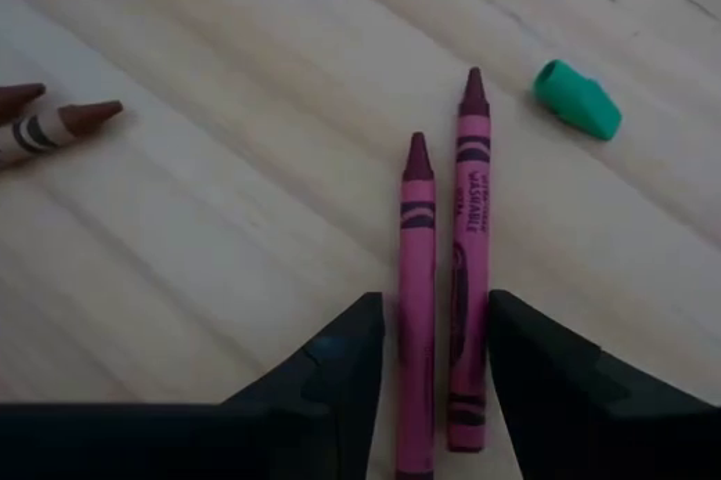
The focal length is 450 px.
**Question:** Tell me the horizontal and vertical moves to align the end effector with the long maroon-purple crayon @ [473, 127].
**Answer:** Right by 0.008 m, then up by 0.042 m.

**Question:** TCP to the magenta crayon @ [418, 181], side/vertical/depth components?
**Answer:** Left by 0.005 m, then up by 0.031 m, then forward by 0.002 m.

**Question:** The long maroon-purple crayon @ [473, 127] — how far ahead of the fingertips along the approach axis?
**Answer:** 0.009 m.

